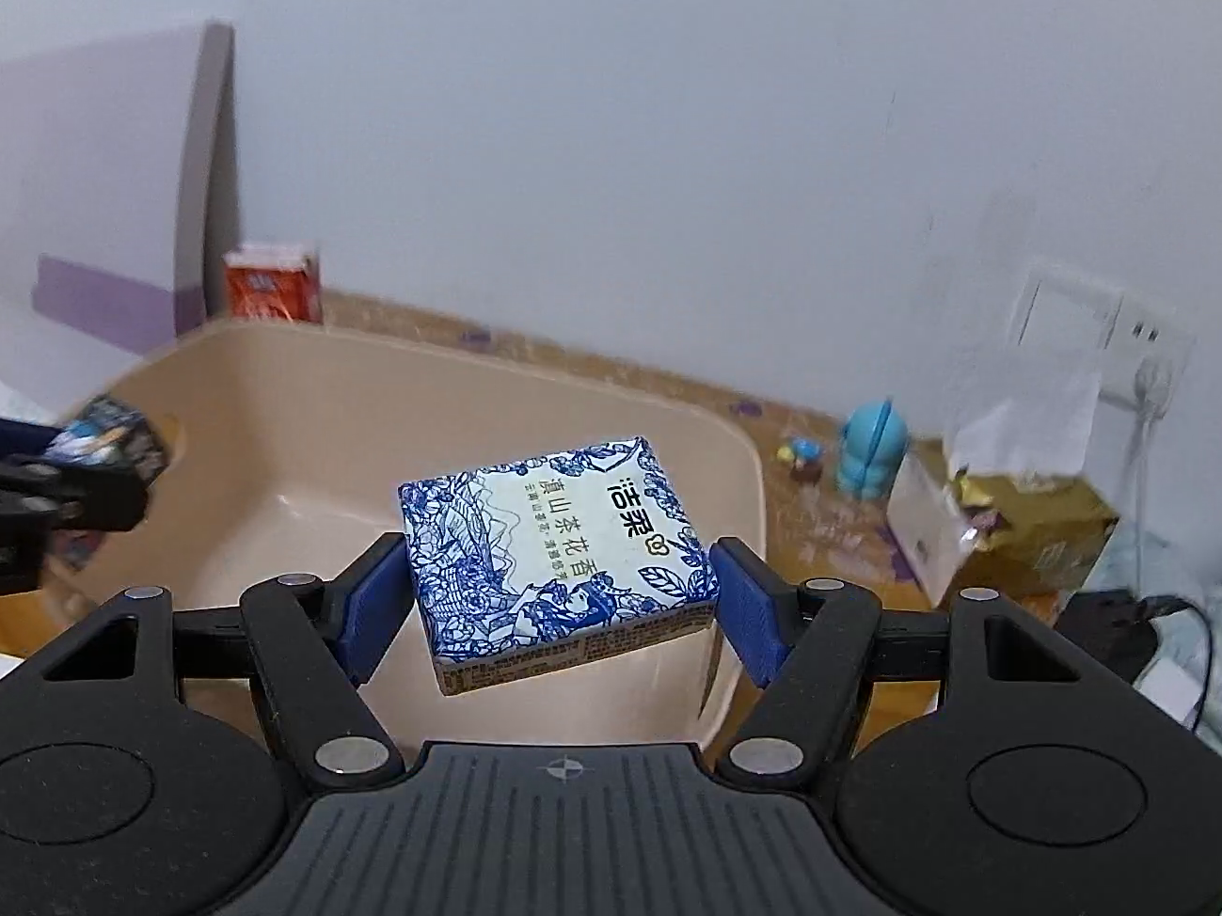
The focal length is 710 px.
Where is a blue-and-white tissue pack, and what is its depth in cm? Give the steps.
Pixel: (557, 560)
Edges: (417, 592), (691, 527)
Span in pixels = √((691 - 417)² + (592 - 527)²) = 282 px
Real span ≈ 5.5 cm
Depth = focal length × real span / span in pixels = 710 × 5.5 / 282 = 13.8 cm
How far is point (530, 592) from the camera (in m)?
0.128
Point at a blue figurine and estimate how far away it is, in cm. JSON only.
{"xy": [876, 438], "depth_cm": 44.3}
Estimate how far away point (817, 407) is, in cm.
56.5
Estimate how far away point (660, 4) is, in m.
0.478
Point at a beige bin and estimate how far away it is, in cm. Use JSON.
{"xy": [295, 430], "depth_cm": 38.9}
